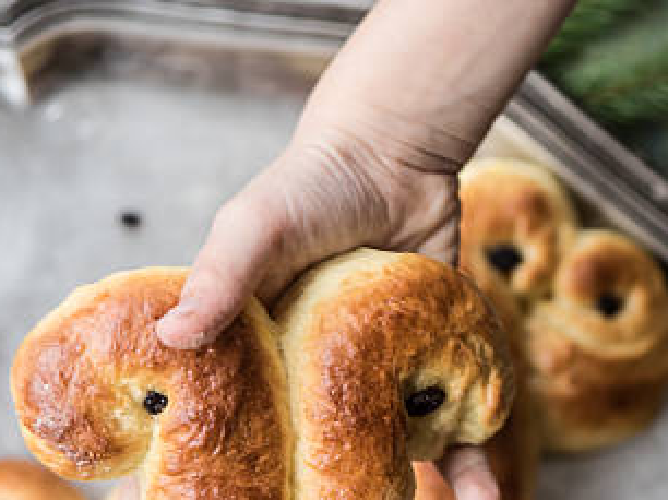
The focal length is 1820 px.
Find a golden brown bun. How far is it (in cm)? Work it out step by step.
Position in the image: (271, 435)
Edge pixels: (44, 461), (507, 409)
Size in the image = sqrt((507 - 44)**2 + (461 - 409)**2) = 466 px
Actual size ~ 11.0 cm
Depth = focal length * actual size / size in the image = 1820 * 11.0 / 466 = 43.0 cm
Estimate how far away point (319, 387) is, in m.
0.432
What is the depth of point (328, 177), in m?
0.483
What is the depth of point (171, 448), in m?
0.424
